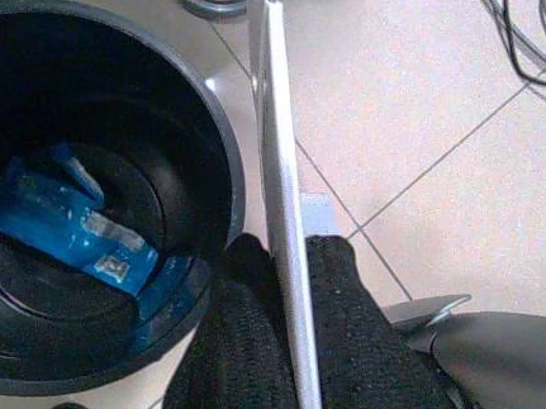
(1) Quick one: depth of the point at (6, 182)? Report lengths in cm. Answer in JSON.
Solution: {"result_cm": 53.1}
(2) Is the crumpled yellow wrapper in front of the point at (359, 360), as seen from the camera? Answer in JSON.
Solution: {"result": null}
